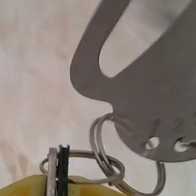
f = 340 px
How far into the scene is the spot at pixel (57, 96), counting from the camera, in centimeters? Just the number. 19.9
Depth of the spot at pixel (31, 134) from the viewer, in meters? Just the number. 0.206
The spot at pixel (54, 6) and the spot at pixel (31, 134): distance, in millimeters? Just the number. 82
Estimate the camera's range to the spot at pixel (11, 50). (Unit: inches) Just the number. 9.0
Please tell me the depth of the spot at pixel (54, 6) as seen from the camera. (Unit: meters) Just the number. 0.211
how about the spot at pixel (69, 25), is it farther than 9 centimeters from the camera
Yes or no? yes
